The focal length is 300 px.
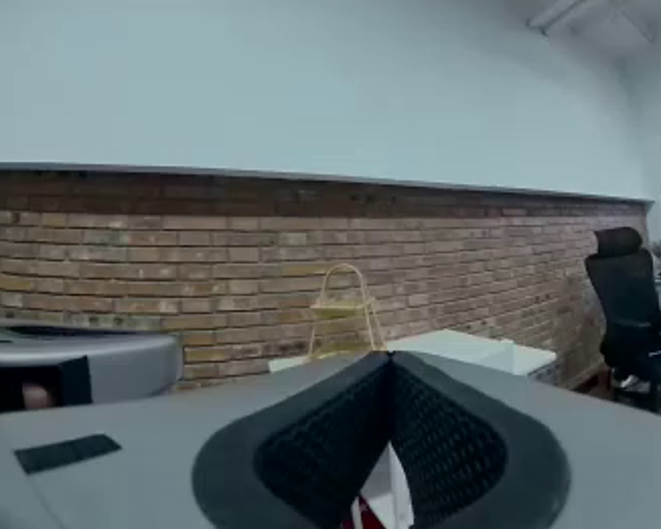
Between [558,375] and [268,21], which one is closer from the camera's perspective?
[268,21]

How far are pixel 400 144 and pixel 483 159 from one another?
19.23 inches

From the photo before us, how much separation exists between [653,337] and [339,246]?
1837 mm

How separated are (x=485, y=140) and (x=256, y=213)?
1179 mm

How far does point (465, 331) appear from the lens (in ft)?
4.686

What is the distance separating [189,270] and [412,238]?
932 mm

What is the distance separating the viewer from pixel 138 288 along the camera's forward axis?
107.1 cm

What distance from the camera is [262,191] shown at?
3.927 feet

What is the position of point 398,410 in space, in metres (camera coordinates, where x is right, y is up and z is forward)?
(0.023, -0.054, 0.108)

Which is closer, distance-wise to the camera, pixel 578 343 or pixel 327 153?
pixel 327 153

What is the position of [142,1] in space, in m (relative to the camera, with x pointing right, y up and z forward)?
(-0.833, 1.013, 0.914)

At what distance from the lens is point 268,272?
3.928ft

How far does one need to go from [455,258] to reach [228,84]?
1262 millimetres

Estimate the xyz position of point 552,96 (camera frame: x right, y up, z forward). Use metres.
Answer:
(1.521, 1.134, 1.562)

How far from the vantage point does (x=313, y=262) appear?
4.080 ft

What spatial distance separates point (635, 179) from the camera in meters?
1.894

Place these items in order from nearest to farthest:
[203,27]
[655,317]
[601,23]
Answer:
[203,27], [655,317], [601,23]

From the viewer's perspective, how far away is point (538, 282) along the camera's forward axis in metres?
1.591

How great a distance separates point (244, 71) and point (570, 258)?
2192 millimetres

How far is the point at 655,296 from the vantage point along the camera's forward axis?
49.20 inches

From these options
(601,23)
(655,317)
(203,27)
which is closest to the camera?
(203,27)

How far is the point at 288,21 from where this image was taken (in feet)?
3.555

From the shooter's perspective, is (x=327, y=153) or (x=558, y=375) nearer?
(x=327, y=153)
